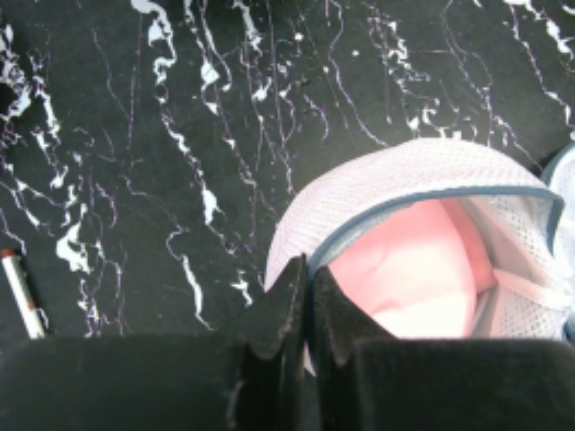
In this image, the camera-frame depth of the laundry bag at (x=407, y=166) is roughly 17 cm.
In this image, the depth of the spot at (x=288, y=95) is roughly 31 cm.
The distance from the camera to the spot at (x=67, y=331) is 33 cm.
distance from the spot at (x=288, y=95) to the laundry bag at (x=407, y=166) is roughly 17 cm
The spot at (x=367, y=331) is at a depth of 8 cm.
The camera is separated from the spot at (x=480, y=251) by 22 cm.
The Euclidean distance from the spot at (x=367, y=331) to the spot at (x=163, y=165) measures 28 cm.
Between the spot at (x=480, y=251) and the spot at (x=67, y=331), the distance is 32 cm.
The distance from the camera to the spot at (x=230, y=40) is 33 cm.
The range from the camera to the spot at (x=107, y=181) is 34 cm.
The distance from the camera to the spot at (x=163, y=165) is 33 cm.
